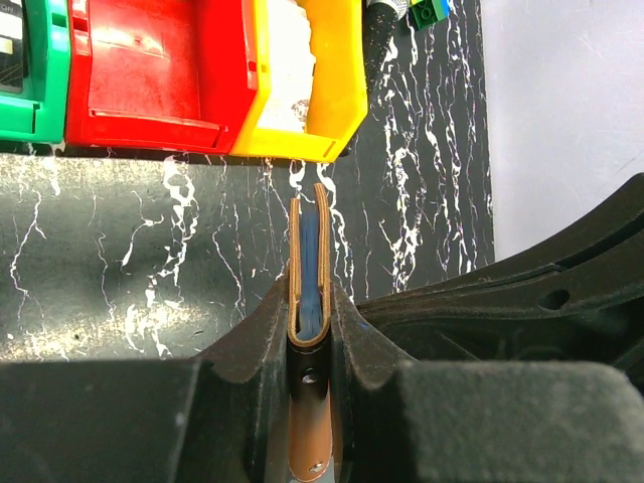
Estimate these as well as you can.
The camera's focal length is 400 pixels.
Give the depth of the point at (99, 31) relative to the camera.
Answer: 289 millimetres
Tell me the distance from the viewpoint to the point at (586, 191).
Answer: 609 millimetres
From where the camera sits, does the point at (432, 135) lie nearer than the point at (27, 342)?
Answer: nope
Tell which is farther away: the point at (269, 356) or the point at (597, 267).
Answer: the point at (597, 267)
How far off is the point at (78, 320) from whoever took this picture?
Answer: 287 millimetres
The point at (269, 356) from the point at (27, 342), distance?
Answer: 270 millimetres
